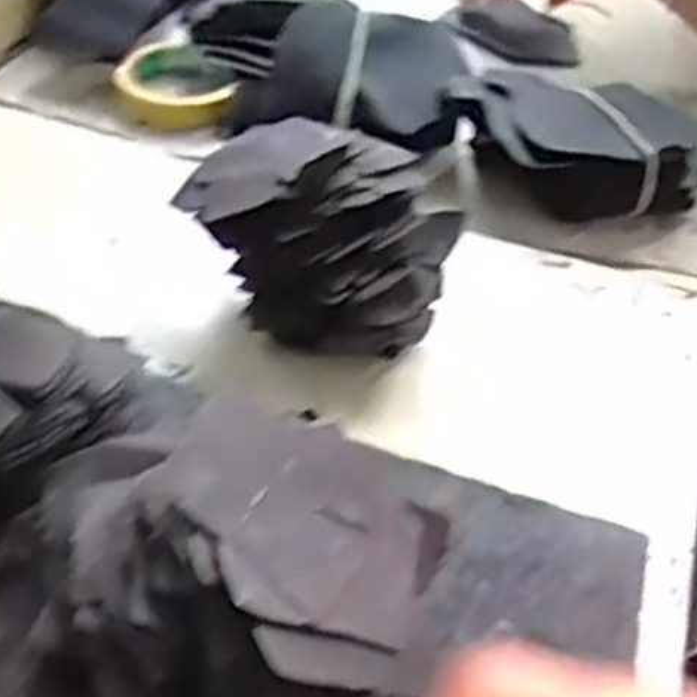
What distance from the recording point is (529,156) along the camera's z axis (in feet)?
1.98

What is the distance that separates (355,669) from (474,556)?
98mm

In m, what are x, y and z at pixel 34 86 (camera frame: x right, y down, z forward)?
(-0.225, -0.188, 0.688)

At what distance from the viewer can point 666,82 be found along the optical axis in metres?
0.81

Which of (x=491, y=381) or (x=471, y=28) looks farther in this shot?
(x=471, y=28)

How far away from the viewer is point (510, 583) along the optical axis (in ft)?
1.31

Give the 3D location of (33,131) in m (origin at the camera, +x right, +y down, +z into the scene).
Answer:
(-0.211, -0.145, 0.642)

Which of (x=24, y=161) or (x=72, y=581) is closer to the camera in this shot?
(x=72, y=581)

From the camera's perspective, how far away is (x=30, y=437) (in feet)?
1.24

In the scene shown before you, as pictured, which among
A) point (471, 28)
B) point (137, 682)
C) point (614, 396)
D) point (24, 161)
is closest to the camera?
point (137, 682)

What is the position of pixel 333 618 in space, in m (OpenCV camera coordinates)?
(-0.005, 0.091, 0.328)

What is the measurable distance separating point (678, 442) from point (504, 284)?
0.14 metres

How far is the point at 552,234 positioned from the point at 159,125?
0.28 m

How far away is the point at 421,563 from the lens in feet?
1.21

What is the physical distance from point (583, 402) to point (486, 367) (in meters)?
0.06

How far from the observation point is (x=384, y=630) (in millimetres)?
340

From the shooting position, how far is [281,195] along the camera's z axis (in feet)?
1.54

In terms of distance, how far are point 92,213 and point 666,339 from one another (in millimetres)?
342

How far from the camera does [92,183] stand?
60.4 centimetres

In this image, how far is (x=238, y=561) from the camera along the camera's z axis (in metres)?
0.32

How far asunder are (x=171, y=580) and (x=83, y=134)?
0.41 meters

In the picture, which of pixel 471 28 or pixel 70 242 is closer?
pixel 70 242

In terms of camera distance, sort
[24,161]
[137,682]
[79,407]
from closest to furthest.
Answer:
[137,682], [79,407], [24,161]
